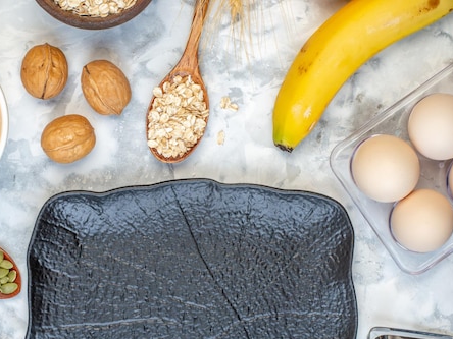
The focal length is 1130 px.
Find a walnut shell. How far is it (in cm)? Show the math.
Pixel: (44, 71)
Edge pixels: (43, 98), (45, 43)
Size in pixels = √((45 - 43)² + (98 - 43)²) = 55 px
Physical size ≈ 3.7 cm
Distance = focal length · physical size / size in pixels = 1130 · 3.7 / 55 = 76.0 cm
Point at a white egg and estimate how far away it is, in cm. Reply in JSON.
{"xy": [441, 126], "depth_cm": 73.4}
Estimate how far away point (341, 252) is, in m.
0.766
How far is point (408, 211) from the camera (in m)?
0.746
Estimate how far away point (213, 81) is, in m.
0.784
